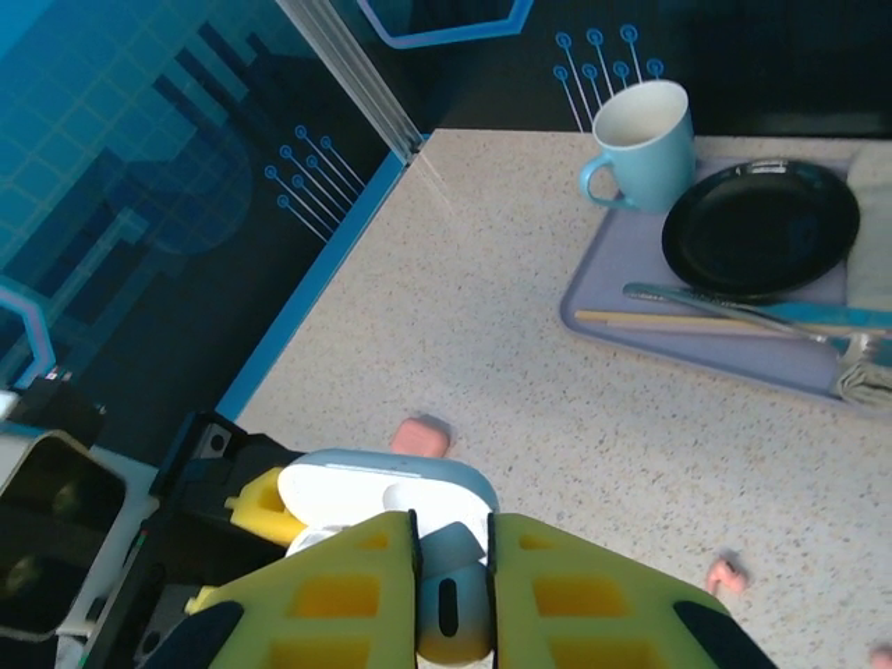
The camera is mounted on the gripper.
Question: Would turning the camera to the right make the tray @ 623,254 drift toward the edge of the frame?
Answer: no

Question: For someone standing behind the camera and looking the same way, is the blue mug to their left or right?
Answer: right

